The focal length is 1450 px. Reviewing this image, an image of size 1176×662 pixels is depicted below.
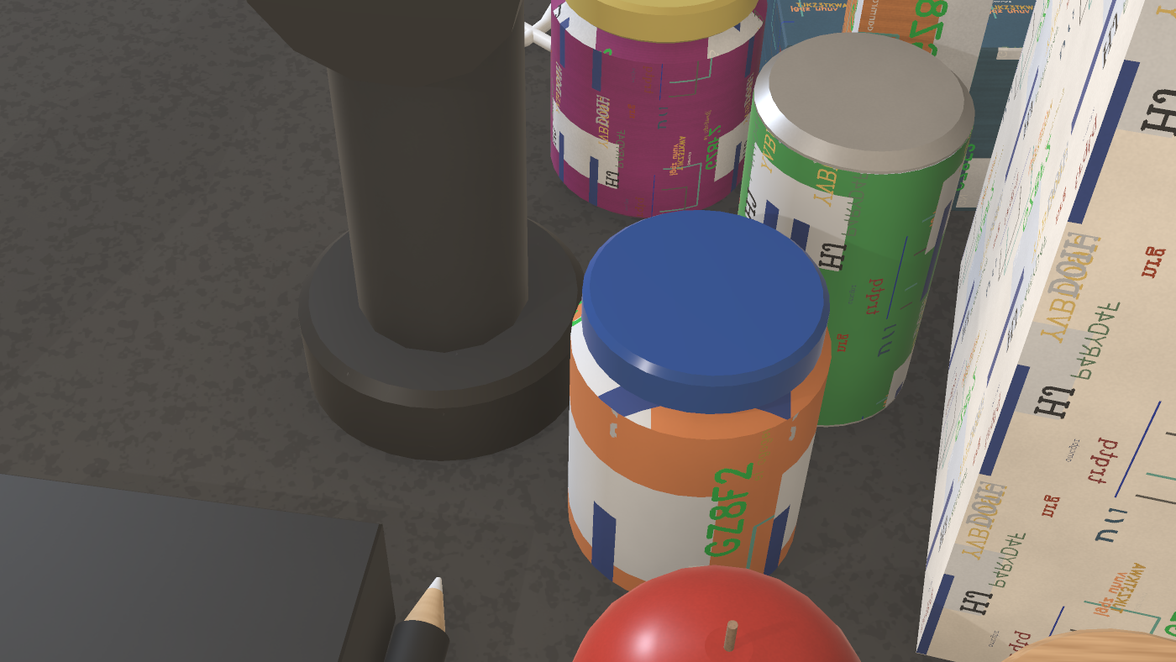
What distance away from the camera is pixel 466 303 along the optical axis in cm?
46.1

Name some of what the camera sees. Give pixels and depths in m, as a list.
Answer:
- jar (694, 396): 0.378 m

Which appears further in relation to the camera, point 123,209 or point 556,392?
point 123,209

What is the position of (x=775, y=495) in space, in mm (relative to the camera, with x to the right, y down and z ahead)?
(54, 47, 417)

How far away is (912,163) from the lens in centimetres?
41.5

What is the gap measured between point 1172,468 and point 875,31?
17.6 centimetres

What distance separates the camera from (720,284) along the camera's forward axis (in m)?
0.398

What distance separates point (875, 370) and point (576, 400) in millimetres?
119

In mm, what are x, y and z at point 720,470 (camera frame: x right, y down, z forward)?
(36, 38, 396)

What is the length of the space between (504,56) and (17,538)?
0.624ft

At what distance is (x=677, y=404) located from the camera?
0.382 meters

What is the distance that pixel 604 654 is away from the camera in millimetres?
365

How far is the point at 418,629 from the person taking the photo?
42.4 cm

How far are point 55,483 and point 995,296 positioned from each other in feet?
0.903

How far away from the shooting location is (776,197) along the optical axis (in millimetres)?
437

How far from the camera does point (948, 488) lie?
441mm

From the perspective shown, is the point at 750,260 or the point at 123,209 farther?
the point at 123,209

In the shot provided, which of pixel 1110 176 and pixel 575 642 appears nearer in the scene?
pixel 1110 176
